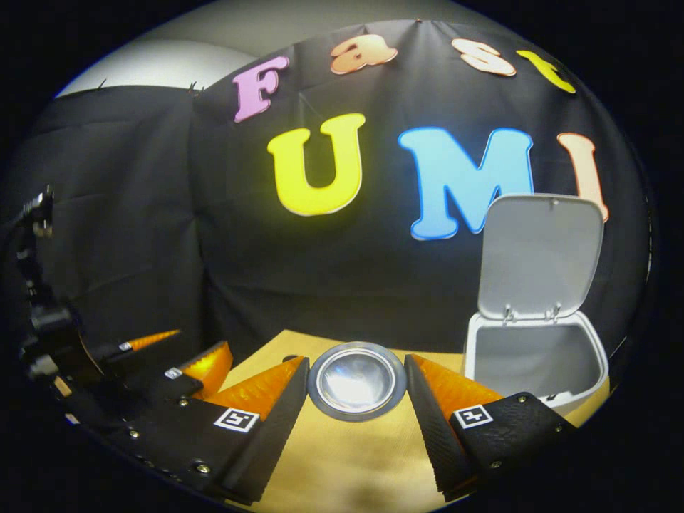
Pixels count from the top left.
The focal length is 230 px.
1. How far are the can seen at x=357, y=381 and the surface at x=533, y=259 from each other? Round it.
Around 25 centimeters
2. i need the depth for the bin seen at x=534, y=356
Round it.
Around 23 centimeters
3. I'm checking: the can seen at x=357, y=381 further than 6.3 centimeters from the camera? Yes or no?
Yes
